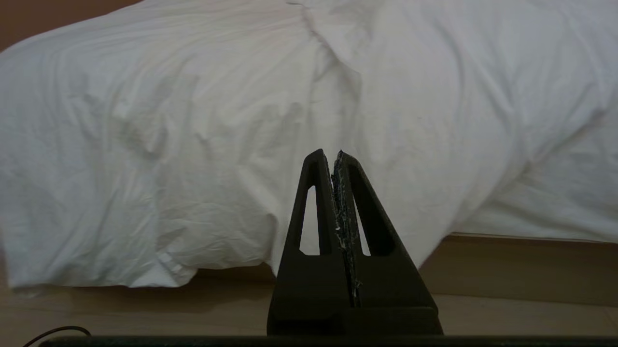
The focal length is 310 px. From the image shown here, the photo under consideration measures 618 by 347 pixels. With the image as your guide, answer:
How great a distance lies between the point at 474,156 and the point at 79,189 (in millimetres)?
614

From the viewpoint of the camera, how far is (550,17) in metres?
0.45

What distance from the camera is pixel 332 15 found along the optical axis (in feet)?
2.14

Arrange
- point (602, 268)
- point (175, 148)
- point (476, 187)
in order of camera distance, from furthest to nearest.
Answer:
point (602, 268)
point (175, 148)
point (476, 187)

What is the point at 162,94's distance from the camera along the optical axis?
495mm

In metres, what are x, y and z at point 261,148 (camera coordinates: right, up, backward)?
(-0.071, 0.037, -0.458)

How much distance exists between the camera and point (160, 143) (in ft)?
1.63

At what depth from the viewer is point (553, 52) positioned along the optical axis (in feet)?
1.35

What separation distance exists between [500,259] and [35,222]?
0.94 m

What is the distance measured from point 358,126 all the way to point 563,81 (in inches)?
10.69

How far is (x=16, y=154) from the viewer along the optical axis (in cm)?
53.6

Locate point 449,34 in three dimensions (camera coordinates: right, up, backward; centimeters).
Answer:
(19.8, 19.7, -43.7)

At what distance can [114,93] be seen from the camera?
0.51 meters

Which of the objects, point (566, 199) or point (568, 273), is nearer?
point (566, 199)

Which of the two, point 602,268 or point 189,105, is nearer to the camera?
point 189,105

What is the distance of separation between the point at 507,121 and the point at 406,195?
0.516 ft

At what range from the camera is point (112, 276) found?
1.815 ft

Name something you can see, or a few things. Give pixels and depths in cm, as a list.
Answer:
- duvet (193, 120): 45.6 cm
